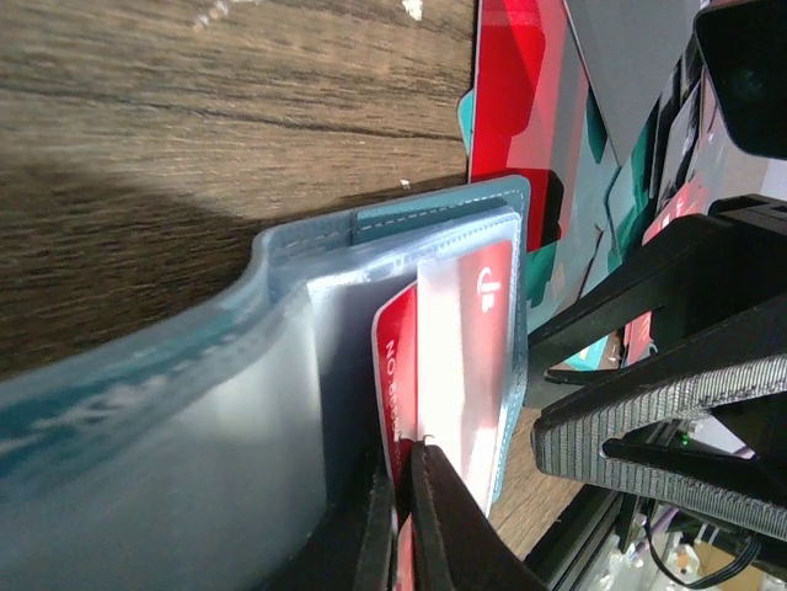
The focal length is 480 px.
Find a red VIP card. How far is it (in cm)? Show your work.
Position in the image: (395, 325)
Edge pixels: (394, 297), (394, 484)
Apparent size = 484 - 297 = 187 px
Physical size: about 3.3 cm
Distance from the camera = focal length * physical size / apparent size = 480 * 3.3 / 187 = 8.5 cm
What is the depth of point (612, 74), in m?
0.146
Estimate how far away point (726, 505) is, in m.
0.112
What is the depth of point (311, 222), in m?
0.076
